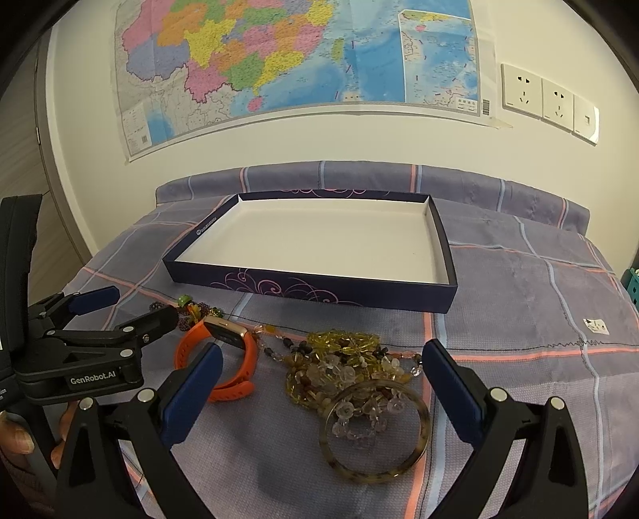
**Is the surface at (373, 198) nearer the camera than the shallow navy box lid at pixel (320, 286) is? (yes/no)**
No.

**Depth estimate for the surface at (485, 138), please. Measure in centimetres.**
30.2

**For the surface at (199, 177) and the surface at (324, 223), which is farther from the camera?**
surface at (199, 177)

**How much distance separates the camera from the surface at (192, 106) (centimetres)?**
39.4

